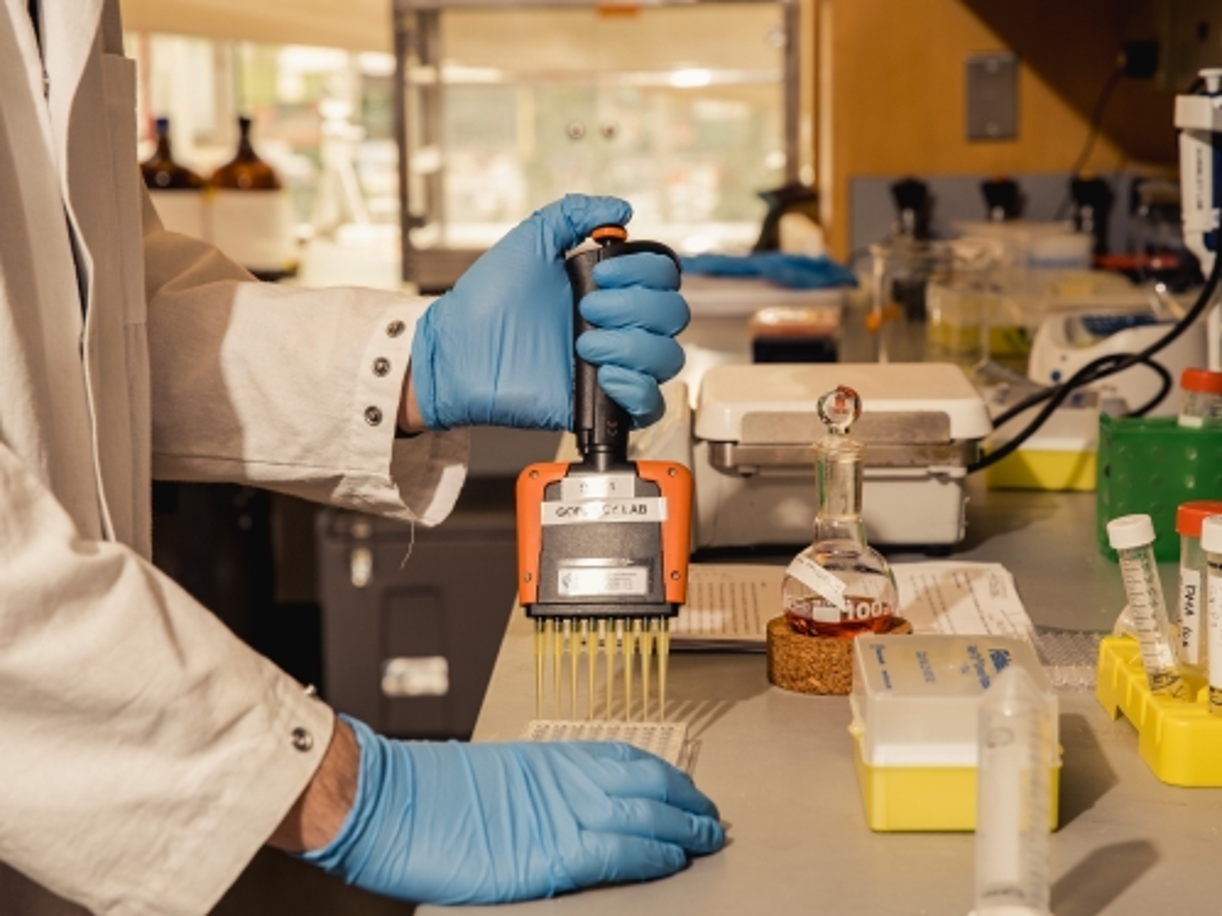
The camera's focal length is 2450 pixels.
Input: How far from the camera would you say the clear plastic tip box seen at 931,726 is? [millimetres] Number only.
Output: 1335
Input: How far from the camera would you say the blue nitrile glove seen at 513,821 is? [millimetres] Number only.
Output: 1301
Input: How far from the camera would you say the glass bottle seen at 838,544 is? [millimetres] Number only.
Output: 1557
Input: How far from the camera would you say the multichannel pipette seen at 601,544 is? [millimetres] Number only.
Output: 1447
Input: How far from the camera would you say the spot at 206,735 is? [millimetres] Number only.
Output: 1278
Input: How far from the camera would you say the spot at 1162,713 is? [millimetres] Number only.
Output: 1402
